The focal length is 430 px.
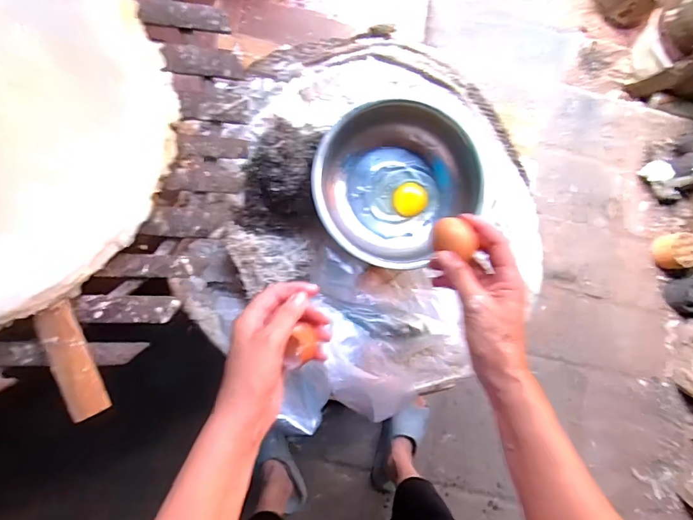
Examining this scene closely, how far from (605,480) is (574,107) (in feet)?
3.740

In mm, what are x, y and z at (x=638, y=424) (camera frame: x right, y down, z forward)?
(869, 488, 1242)

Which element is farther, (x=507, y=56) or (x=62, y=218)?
(x=507, y=56)

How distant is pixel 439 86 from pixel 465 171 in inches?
5.15

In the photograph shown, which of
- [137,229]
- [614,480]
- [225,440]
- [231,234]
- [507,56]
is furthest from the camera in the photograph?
[507,56]

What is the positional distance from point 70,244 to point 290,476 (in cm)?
96.8

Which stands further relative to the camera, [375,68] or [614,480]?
[614,480]

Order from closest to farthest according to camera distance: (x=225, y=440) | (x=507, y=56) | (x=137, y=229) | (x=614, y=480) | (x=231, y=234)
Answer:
1. (x=225, y=440)
2. (x=137, y=229)
3. (x=231, y=234)
4. (x=614, y=480)
5. (x=507, y=56)

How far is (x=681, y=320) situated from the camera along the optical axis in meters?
1.241

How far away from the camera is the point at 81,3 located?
375 mm

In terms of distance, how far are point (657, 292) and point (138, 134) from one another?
1.437 m

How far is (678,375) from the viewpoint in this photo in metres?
1.244

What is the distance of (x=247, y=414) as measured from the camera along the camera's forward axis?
1.152ft

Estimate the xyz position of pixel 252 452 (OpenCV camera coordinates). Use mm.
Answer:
(-77, 159, 361)

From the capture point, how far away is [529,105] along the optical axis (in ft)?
4.490

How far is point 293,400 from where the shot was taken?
50.8 centimetres

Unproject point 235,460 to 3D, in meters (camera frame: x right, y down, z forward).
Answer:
(-0.087, 0.158, 0.346)

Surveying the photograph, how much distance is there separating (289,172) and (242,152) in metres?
0.095

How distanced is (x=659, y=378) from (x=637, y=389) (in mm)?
107

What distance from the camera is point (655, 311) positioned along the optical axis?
1.265 metres

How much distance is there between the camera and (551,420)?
1.155 feet

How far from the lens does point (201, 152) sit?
0.404 m

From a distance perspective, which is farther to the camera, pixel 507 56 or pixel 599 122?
pixel 507 56
